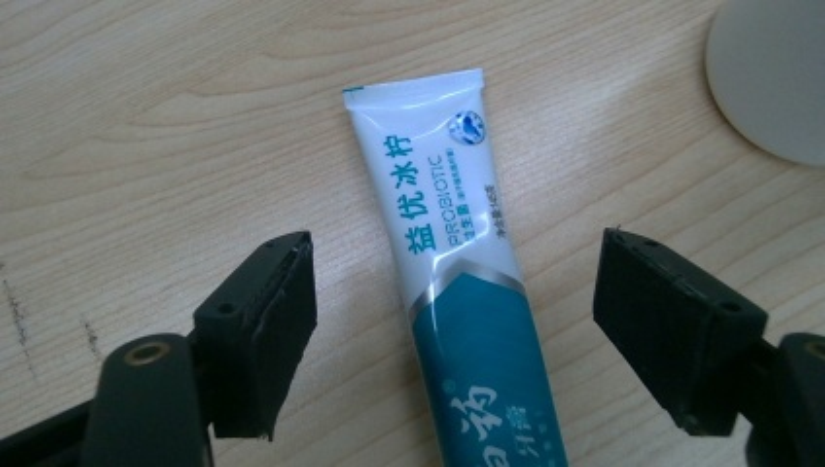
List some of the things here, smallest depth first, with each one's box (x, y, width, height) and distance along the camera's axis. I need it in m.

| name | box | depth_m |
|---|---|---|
| white round object | [706, 0, 119, 165] | 0.119 |
| toothpaste tube | [344, 70, 222, 397] | 0.129 |

